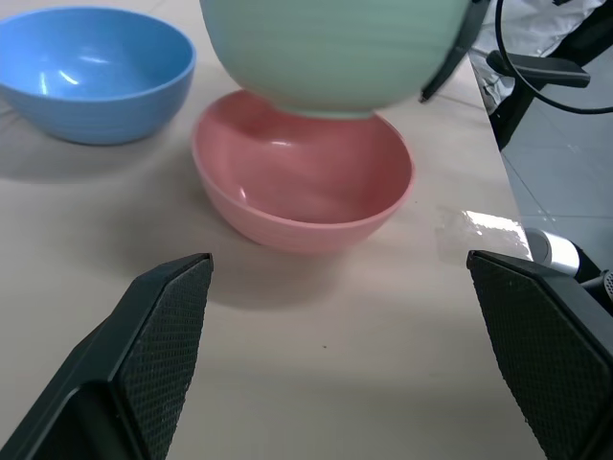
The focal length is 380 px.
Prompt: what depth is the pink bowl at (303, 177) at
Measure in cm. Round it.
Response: Looking through the camera, the pink bowl at (303, 177) is about 27 centimetres away.

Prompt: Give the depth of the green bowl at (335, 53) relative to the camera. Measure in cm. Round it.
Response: The z-distance from the camera to the green bowl at (335, 53) is 17 centimetres.

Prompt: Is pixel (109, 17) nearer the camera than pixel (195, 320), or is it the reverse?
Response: Pixel (109, 17) and pixel (195, 320) differ in depth, and the closer of them is pixel (195, 320).

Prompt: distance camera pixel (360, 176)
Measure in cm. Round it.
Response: The z-distance from the camera to pixel (360, 176) is 26 centimetres.

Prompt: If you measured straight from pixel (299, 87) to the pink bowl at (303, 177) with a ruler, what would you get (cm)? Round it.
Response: The distance from pixel (299, 87) to the pink bowl at (303, 177) is 9 centimetres.

